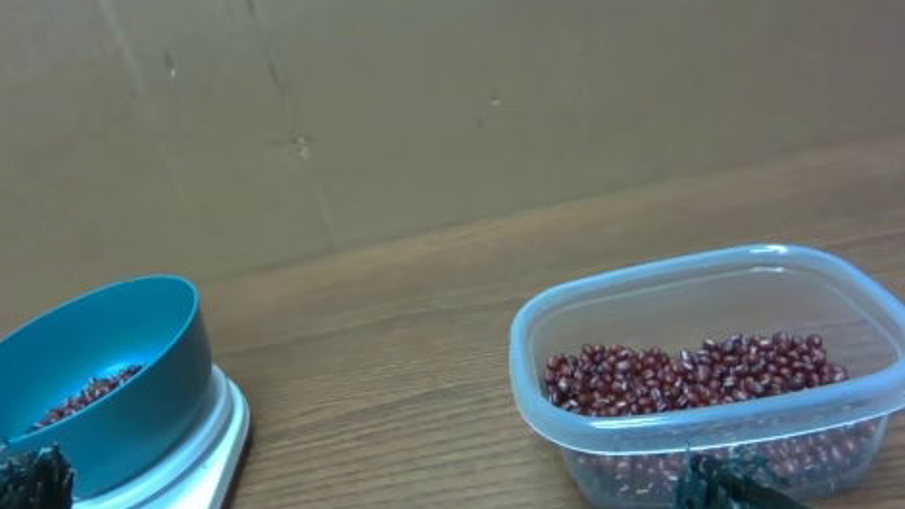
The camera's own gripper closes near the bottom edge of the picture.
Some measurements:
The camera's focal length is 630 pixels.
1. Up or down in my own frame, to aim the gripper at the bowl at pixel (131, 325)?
down
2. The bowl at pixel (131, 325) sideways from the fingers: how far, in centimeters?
left by 18.1 centimeters
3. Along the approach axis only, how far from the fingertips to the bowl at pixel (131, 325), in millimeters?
321 millimeters
